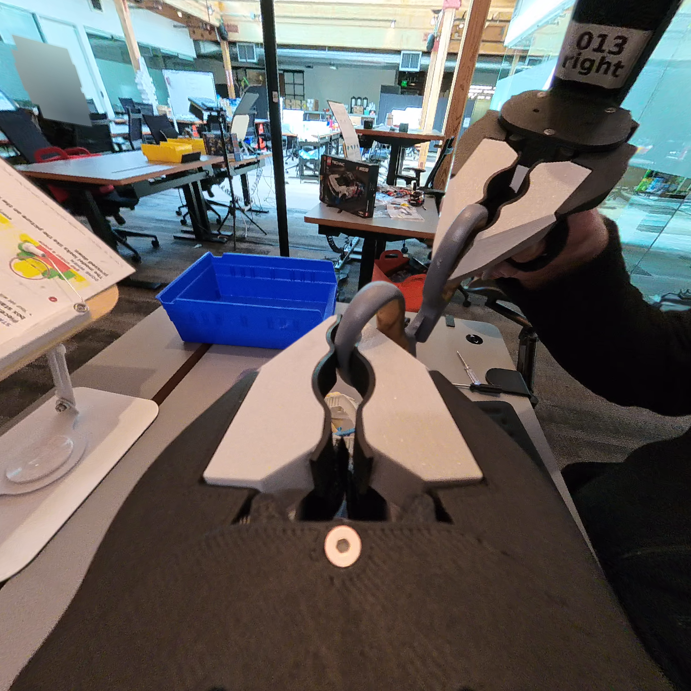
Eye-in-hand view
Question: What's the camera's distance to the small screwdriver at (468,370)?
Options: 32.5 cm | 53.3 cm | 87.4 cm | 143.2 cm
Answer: 53.3 cm

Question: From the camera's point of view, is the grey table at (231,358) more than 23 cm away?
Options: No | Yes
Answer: Yes

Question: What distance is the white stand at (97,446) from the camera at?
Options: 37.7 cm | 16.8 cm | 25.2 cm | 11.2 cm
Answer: 37.7 cm

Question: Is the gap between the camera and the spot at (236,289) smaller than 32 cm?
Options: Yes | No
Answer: No

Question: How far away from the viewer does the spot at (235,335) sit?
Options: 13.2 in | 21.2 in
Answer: 21.2 in

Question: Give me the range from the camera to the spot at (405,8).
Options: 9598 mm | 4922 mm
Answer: 4922 mm

